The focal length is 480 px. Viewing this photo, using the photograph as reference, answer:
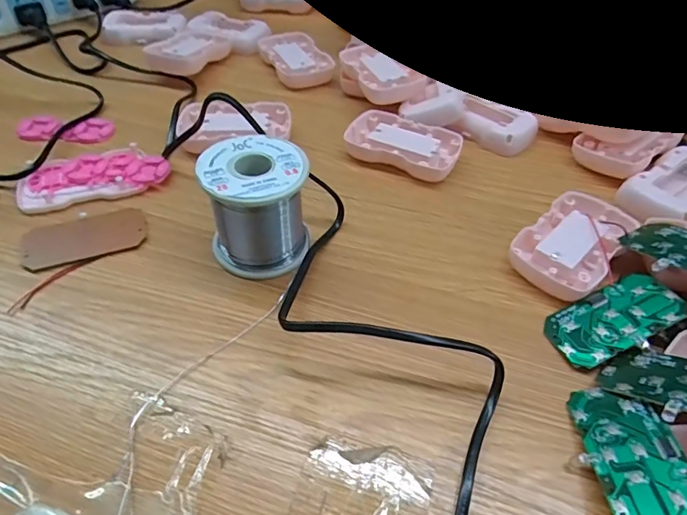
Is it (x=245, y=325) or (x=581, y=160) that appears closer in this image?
(x=245, y=325)

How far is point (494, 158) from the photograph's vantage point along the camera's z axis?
0.395 metres

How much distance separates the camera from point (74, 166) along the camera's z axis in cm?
36.4

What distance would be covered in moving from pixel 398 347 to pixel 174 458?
0.125m

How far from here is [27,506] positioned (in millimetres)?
207

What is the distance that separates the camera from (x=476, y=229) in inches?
13.26

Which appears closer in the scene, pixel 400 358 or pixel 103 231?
pixel 400 358

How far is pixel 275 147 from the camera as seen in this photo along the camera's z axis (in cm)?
29.0

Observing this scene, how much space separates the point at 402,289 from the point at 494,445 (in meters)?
0.104

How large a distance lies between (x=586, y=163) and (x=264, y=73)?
0.307m

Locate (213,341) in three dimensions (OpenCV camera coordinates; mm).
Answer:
(-72, 47, 269)

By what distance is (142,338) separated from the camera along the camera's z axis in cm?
27.1

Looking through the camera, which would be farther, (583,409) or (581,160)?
(581,160)

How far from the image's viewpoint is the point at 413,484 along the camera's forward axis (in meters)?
0.219

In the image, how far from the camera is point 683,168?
1.213 feet

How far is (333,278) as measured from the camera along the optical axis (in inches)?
11.83

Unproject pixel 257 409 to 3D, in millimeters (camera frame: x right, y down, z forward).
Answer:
(-43, 76, 243)

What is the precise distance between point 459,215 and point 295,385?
17.4cm

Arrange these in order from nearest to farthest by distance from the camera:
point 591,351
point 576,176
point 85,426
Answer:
point 85,426
point 591,351
point 576,176

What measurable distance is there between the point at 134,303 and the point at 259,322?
7.6 centimetres

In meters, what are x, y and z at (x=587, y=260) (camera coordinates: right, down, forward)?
(0.156, 0.002, 0.309)

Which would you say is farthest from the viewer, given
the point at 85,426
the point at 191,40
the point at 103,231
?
the point at 191,40

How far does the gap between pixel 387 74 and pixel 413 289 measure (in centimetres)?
21.6
